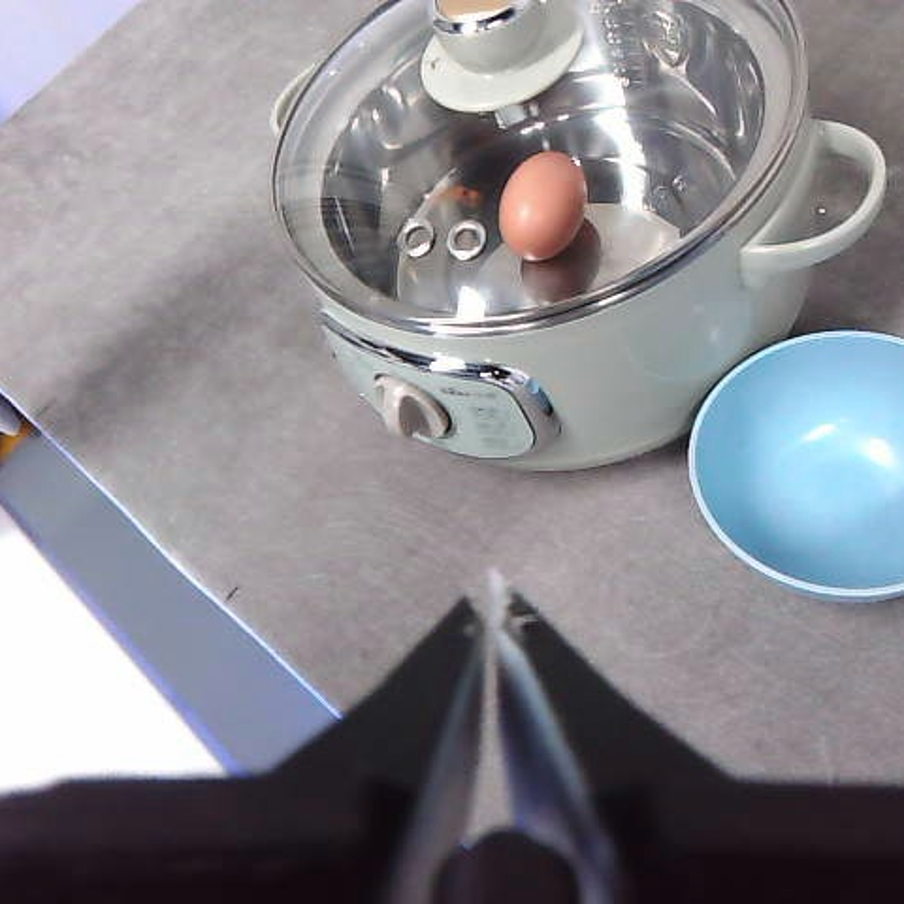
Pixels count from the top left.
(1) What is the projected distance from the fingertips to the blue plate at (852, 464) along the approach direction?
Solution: 9.5 in.
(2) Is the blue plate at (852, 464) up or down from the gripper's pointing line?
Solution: Down.
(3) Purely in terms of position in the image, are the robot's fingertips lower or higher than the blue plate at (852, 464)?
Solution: Lower.
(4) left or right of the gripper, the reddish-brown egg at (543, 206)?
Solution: Right.
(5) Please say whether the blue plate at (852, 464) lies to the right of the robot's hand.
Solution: Yes.
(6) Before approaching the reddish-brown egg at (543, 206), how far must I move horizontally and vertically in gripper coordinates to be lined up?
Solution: Right: 1.0 in / up: 1.3 in.
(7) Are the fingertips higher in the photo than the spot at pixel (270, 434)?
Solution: No.
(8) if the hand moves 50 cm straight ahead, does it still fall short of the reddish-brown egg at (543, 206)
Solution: No.
